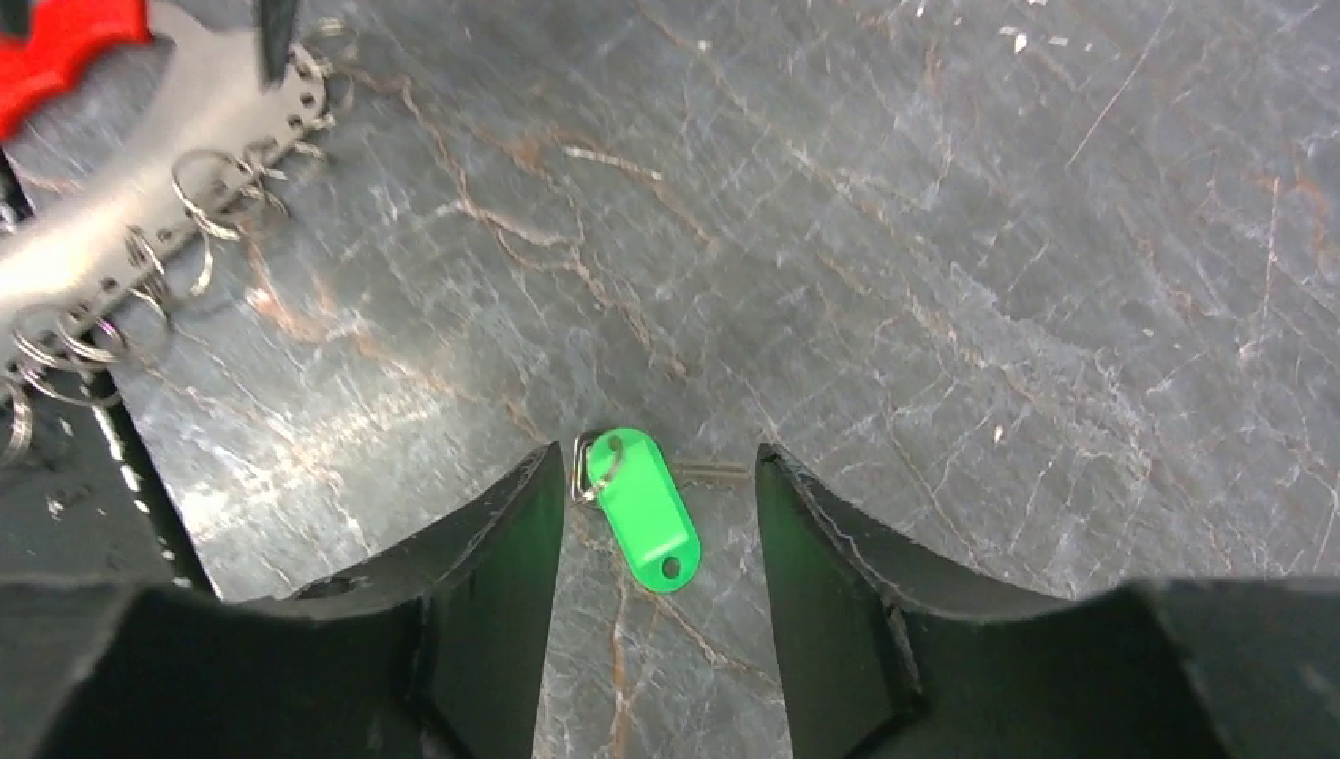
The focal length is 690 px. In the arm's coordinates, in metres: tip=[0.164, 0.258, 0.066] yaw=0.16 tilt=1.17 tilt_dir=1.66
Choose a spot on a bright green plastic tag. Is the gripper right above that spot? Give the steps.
Bright green plastic tag: at (639, 498)
Going straight down, the gripper lands at: (634, 487)
Gap right in the image ≈ 0.001 m
Gap up in the image ≈ -0.003 m
Image right, in the arm's axes = (cos(yaw), sin(yaw)) = (cos(0.16), sin(0.16)) = (0.987, 0.159)
Image up, in the arm's axes = (-sin(yaw), cos(yaw)) = (-0.159, 0.987)
Move = gap right × image right + gap up × image up = 0.001 × (0.987, 0.159) + (-0.003) × (-0.159, 0.987) = (0.001, -0.003) m
New position = tip + move = (0.164, 0.258) + (0.001, -0.003) = (0.165, 0.255) m
Length of the move = √(0.001² + (-0.003)²) = 0.003 m
Lined up (within 0.02 m)? 0.003 < 0.02, so yes
